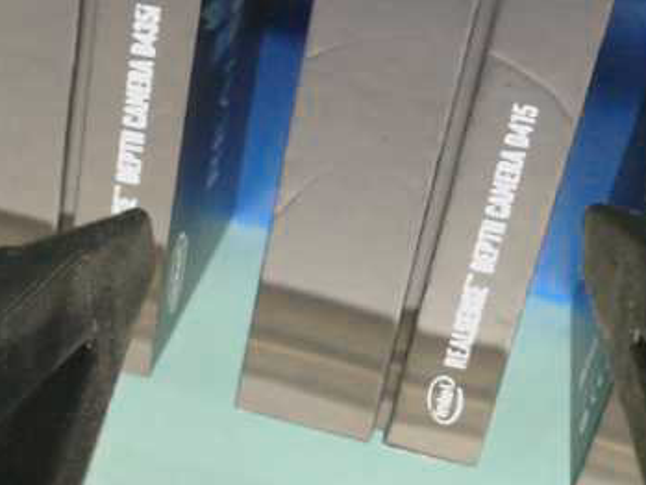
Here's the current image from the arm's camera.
Operator: How far away from the viewer does the point at (x=434, y=363) sit in centimetres? Reply in plain English.
Robot: Somewhere near 25.1 cm.
Operator: How far away from the viewer does the point at (x=4, y=191) sit in centimetres? Reply in plain English.
Robot: Somewhere near 25.2 cm.
Operator: How far away from the viewer does the point at (x=385, y=95) sit in centimetres? Reply in plain English.
Robot: Somewhere near 23.0 cm.
Operator: How far away from the viewer does the point at (x=282, y=280) sit in centimetres? Reply in plain English.
Robot: Somewhere near 25.1 cm.
Operator: How far away from the viewer does the point at (x=602, y=147) sit in centimetres? Reply in plain English.
Robot: Somewhere near 31.8 cm.
Operator: How far away from the viewer does the point at (x=80, y=87) sit in centimetres? Reply in plain English.
Robot: Somewhere near 24.1 cm.
Operator: How long would a straight line from the point at (x=434, y=363) to the point at (x=80, y=87) be in centimetres? Reply in plain English.
Robot: Roughly 9.1 cm in a straight line.
